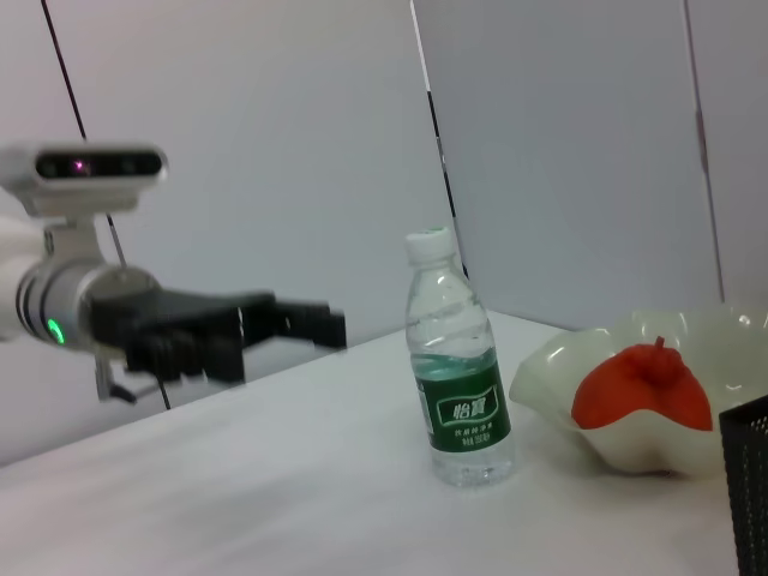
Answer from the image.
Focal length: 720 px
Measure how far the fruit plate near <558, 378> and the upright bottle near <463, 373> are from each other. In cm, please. That's roughly 11.8 cm.
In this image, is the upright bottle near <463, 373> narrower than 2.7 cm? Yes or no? no
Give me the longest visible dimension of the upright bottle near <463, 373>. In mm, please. close to 177 mm
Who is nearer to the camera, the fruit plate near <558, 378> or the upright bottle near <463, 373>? It's the upright bottle.
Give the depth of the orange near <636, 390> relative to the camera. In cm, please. 46.1 cm, roughly.
